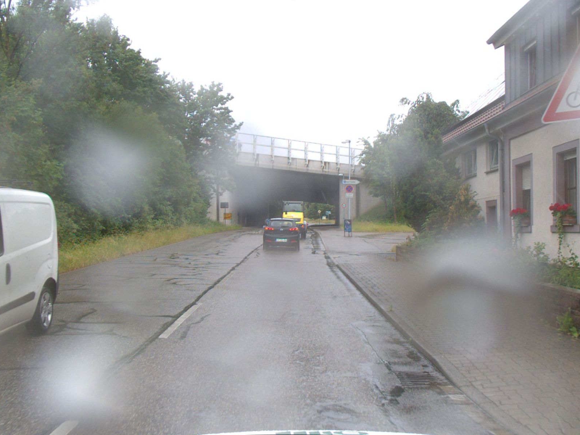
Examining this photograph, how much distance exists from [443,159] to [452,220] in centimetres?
352

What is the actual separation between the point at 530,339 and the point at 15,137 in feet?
49.3

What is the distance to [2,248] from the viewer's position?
6.00m

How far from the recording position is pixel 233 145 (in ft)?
196

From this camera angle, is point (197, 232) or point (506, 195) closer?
point (506, 195)

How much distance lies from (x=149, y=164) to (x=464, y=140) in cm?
1791

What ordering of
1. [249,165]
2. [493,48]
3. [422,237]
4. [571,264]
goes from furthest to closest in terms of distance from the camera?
[249,165]
[422,237]
[571,264]
[493,48]

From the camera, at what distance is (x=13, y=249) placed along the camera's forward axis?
637 centimetres

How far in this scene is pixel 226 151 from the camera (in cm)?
5873

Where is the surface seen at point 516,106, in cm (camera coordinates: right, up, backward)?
(221, 104, -571)

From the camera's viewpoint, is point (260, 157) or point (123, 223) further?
point (260, 157)

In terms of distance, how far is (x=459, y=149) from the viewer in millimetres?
20627

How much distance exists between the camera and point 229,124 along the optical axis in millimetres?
61700

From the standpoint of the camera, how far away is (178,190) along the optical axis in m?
41.4

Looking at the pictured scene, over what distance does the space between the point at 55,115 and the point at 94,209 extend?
163 inches

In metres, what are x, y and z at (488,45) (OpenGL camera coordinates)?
(1.91, 1.59, -5.64)

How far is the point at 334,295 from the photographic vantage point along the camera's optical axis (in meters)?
11.5

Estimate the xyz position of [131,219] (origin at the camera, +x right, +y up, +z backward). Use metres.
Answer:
(-9.06, -0.10, -33.44)

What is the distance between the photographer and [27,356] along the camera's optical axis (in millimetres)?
6312

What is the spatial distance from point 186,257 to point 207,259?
1.05 meters

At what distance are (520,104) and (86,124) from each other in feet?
84.0

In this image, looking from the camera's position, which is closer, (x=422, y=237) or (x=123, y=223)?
(x=422, y=237)

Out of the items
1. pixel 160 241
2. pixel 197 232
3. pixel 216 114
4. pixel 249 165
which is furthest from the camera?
pixel 249 165
